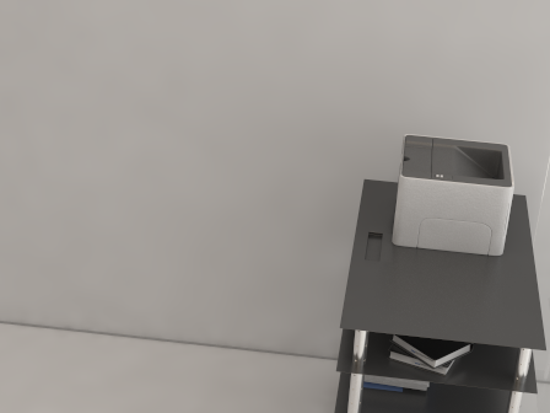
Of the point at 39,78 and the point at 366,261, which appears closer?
the point at 366,261

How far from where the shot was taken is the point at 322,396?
4109 millimetres

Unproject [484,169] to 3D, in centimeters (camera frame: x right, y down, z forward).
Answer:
(69, -12, 357)

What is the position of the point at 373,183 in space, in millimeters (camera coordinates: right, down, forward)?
(346, -78, 3816)

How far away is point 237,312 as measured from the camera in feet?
14.1

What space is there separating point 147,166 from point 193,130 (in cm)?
23

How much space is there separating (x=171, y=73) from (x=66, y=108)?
1.38 ft

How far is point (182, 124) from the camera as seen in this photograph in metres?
3.99

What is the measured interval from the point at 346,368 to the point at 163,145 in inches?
52.7

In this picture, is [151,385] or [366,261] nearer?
[366,261]

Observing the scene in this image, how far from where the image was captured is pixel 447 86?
379 cm

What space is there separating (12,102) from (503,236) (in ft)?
6.09

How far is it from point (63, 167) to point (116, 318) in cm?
67

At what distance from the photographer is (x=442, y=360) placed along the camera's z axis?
3.03 m

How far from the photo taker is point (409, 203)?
11.0 ft

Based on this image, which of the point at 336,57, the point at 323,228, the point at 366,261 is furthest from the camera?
the point at 323,228

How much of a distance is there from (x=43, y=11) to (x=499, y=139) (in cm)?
164

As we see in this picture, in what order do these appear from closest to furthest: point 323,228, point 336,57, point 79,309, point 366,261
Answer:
point 366,261, point 336,57, point 323,228, point 79,309

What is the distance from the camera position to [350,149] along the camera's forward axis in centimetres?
394

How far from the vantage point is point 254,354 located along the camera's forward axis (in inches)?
171

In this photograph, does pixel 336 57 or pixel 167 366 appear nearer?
pixel 336 57

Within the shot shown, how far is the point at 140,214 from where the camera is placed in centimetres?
418

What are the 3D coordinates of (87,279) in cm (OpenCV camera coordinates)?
(-74, 29, 434)
